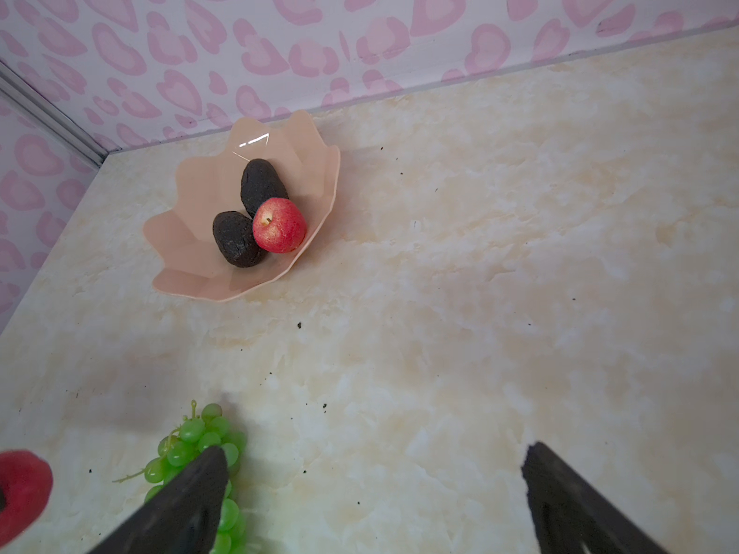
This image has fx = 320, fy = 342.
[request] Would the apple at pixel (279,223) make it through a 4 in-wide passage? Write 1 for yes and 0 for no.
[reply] 1
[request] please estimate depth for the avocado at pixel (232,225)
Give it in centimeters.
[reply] 35.7 cm
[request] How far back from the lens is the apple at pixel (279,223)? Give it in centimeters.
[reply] 32.9 cm
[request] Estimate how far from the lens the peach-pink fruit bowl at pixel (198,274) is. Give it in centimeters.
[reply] 36.9 cm
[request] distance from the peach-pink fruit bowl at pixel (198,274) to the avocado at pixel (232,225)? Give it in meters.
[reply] 0.070 m
